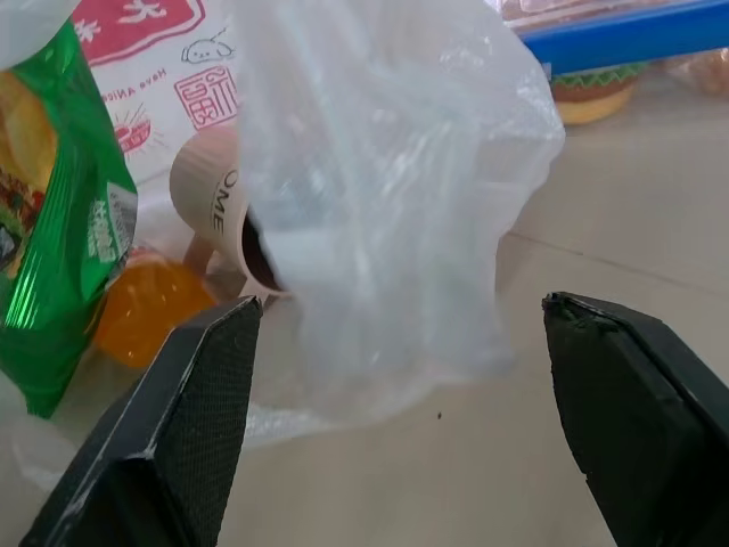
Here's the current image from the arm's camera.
For this photo, is the spot at pixel <567, 411> or the spot at pixel <213, 285> closer to the camera?
The spot at pixel <567, 411>.

Given the spot at pixel <207, 494> and the spot at pixel <250, 374>, return the one farther from the camera.
The spot at pixel <250, 374>.

How far off is the spot at pixel <566, 344> from whoever took this picture?
8.8 cm.

i need the depth for the spot at pixel <30, 201>
17.2 cm.

How far is the spot at pixel <566, 344> to the spot at pixel <140, 391>?
7.6 cm.

Please tell me the depth of the spot at pixel <140, 391> as seen from the camera.
6.3 cm.

